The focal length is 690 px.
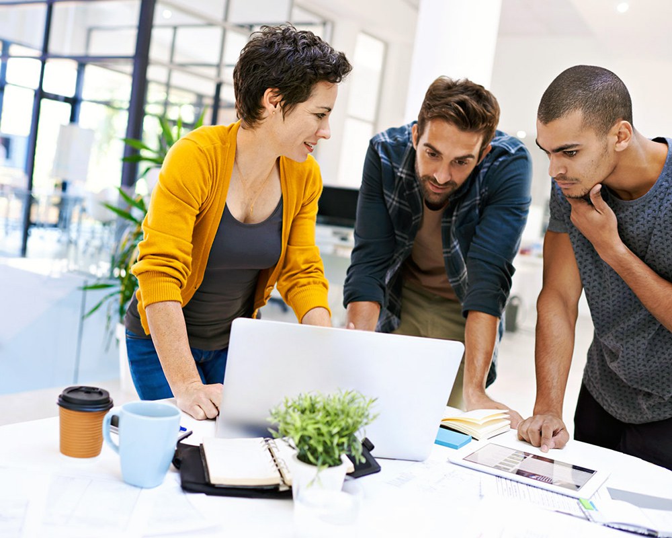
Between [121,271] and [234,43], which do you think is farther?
[234,43]

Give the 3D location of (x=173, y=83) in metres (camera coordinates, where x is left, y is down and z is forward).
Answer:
(1.84, -2.09, 7.76)

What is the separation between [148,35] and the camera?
7.28m

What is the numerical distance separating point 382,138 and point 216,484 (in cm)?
141

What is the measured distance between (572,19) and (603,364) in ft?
27.2

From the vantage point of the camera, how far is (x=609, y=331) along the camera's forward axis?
1.79 m

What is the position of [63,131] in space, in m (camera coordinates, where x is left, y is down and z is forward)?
(2.53, -1.27, 6.38)

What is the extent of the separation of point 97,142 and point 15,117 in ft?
2.99

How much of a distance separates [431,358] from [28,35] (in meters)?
7.55

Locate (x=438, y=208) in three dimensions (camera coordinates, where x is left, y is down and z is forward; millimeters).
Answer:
(-316, -185, 2123)

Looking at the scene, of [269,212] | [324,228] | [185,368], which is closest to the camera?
[185,368]

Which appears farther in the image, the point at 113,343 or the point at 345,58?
the point at 113,343

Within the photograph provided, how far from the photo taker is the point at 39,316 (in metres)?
3.67

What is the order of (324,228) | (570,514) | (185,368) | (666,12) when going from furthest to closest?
(666,12)
(324,228)
(185,368)
(570,514)

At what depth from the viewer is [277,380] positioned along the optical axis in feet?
3.73

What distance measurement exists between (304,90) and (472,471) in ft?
2.88

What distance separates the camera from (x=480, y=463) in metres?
1.28

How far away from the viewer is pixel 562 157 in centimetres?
160

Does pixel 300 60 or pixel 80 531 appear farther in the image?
pixel 300 60

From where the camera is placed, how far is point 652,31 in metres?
8.09

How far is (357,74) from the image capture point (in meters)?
10.4

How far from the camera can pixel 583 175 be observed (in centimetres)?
160

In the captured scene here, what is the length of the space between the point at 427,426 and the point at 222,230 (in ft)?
2.24
